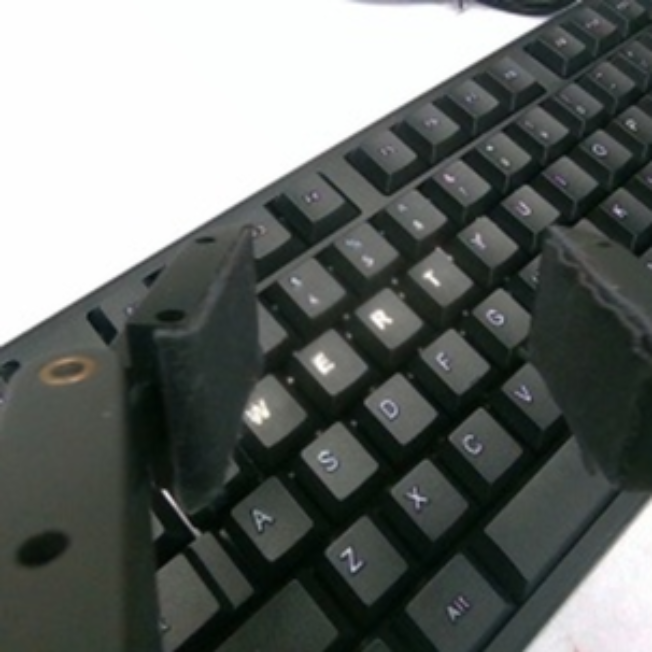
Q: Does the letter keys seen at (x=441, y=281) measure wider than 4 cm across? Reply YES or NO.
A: NO.
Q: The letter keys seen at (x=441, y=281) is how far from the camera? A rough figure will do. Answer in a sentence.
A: Looking through the camera, the letter keys seen at (x=441, y=281) is about 15 cm away.
